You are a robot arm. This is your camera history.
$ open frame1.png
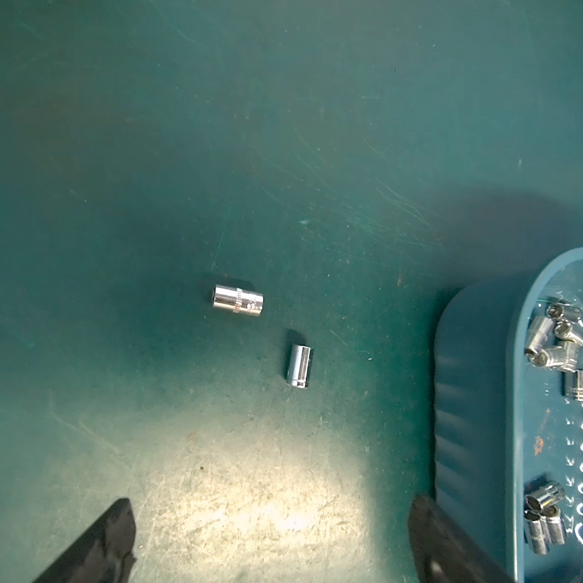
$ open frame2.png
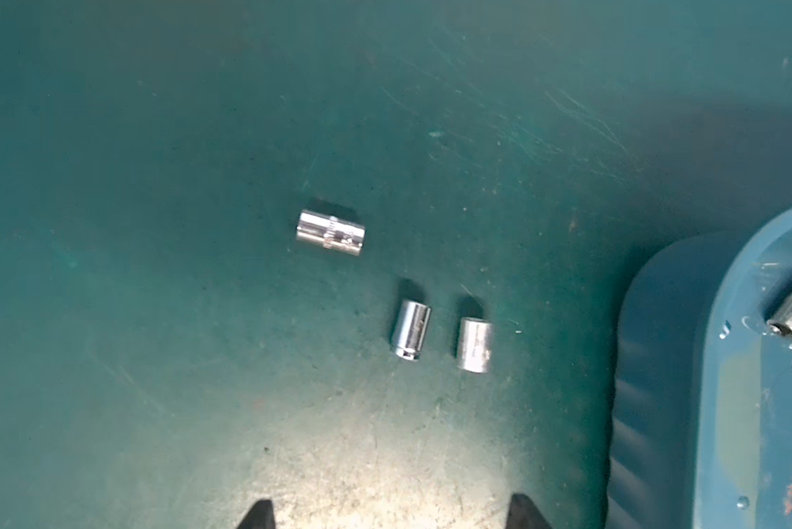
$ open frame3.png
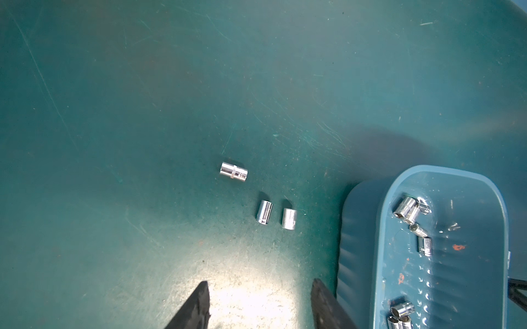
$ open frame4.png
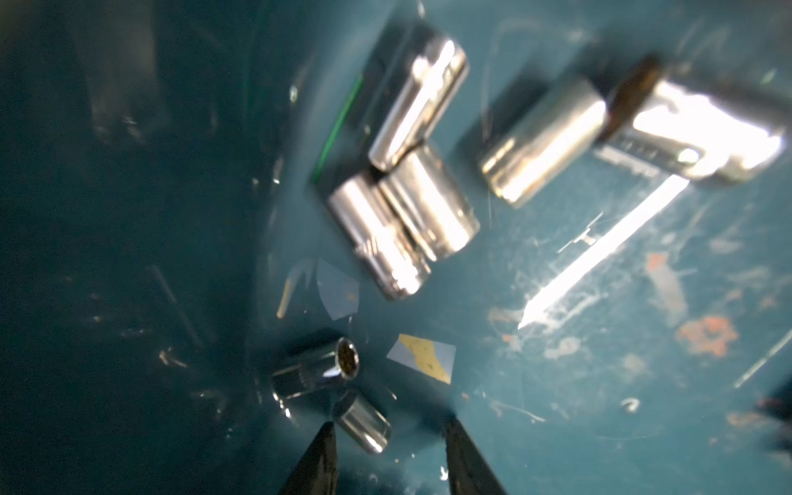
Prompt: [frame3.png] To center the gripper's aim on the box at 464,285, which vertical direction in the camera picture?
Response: down

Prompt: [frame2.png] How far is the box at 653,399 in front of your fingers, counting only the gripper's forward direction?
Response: 59mm

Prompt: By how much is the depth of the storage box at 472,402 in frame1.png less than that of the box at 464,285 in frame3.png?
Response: 34mm

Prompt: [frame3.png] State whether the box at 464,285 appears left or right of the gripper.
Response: right

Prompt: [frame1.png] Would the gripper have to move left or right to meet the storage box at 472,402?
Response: right

